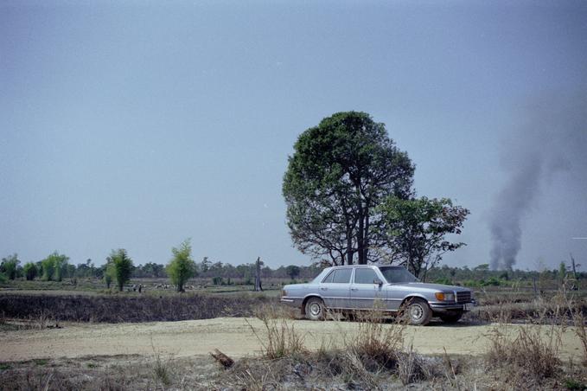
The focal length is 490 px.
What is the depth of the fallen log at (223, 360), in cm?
730.9
